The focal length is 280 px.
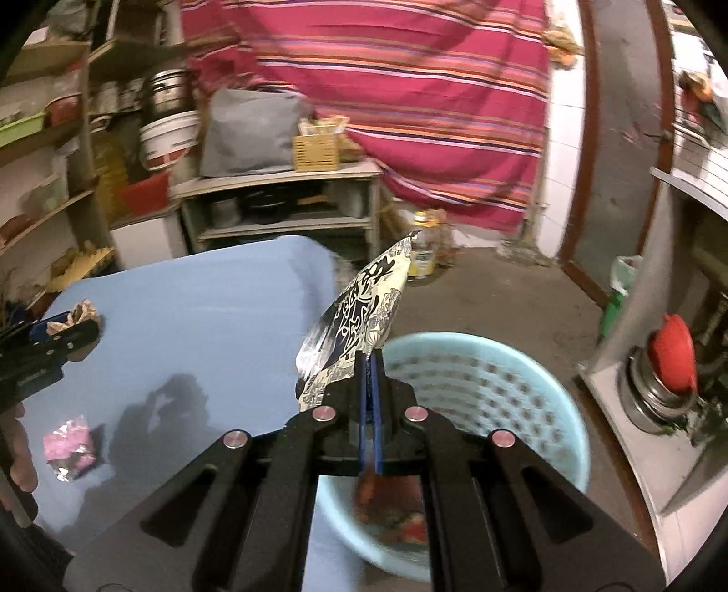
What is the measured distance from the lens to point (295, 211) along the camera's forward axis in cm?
106.0

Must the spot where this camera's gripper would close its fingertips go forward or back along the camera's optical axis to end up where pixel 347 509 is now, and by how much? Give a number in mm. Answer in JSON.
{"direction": "forward", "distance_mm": 22}

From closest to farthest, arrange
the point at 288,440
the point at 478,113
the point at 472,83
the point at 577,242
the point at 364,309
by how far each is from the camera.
the point at 288,440
the point at 364,309
the point at 472,83
the point at 478,113
the point at 577,242

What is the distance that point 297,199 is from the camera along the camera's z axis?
1024 mm

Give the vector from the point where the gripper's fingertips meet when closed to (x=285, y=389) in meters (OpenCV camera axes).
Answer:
(-0.080, 0.063, 0.134)

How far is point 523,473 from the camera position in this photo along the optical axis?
52mm

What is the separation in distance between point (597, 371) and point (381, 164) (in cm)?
121.7

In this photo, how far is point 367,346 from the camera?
0.433 feet

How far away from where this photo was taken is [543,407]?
234 mm

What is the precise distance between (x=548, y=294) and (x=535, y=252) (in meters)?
0.38

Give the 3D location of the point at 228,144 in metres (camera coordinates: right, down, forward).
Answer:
(-0.518, -0.557, 0.884)

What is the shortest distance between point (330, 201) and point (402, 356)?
894mm

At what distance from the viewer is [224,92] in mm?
805

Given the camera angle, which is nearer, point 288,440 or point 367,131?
point 288,440

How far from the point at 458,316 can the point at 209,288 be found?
961mm

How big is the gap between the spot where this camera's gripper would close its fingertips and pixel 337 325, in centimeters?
3.7

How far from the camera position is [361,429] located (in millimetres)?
75

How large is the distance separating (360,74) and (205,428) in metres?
1.33

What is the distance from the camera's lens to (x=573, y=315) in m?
1.07

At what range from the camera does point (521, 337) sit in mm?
992

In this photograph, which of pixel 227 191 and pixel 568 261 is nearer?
pixel 227 191

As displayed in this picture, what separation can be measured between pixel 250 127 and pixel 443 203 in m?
0.98

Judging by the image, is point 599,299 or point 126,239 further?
point 599,299

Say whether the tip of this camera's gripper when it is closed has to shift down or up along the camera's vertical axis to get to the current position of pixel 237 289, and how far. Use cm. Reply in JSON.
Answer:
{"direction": "up", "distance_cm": 3.8}

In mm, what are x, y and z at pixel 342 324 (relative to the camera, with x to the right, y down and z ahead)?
(-12, 19, 154)

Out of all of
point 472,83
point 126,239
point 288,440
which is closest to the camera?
point 288,440

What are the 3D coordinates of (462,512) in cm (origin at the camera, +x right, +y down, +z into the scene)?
(2.0, 4.6, 4.2)
